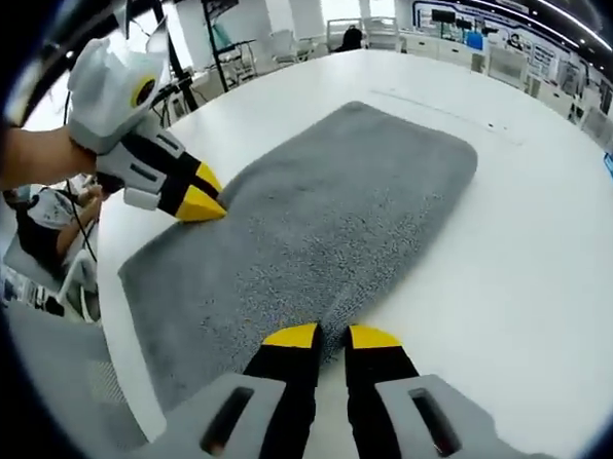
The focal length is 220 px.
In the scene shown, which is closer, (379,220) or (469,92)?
(379,220)

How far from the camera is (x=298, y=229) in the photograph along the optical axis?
16.5 centimetres

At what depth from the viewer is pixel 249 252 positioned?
0.533 feet

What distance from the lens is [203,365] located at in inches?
4.47

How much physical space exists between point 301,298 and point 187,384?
10.8 cm

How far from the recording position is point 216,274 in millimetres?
155

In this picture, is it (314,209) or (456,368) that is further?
(314,209)

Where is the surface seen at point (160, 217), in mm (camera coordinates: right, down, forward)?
(-197, -16, 245)

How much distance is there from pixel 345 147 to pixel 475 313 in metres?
0.201

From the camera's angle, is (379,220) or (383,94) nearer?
(379,220)

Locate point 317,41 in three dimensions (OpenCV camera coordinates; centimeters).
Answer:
(8.3, -302.3, 250.8)

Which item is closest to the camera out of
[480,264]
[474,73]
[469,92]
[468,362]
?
[468,362]

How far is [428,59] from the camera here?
1.941ft

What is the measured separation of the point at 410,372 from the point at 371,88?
0.465m

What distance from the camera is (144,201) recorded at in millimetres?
149

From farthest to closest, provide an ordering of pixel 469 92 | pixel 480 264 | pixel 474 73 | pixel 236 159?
pixel 474 73
pixel 469 92
pixel 236 159
pixel 480 264

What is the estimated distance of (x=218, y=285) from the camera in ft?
0.489

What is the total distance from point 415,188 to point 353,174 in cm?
5.8

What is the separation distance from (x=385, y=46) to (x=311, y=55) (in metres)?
1.183

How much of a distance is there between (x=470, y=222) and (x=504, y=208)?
0.055 m

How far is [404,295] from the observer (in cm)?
13.3

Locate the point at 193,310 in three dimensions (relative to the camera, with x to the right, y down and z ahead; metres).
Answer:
(-0.086, 0.060, 0.139)

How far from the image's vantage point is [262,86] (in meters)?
0.509
